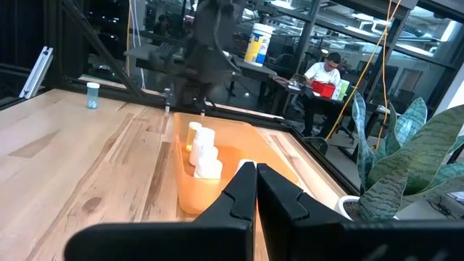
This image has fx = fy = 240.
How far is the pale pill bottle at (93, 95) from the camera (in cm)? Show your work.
Actual span ≈ 6.5 cm
Endpoints: (93, 83), (93, 109)
Span in pixels = 109 - 83 = 26 px
Depth = focal length · actual span / span in pixels = 240 · 6.5 / 26 = 60.0 cm
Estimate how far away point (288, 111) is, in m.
3.393
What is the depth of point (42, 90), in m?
0.609
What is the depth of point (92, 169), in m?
0.372
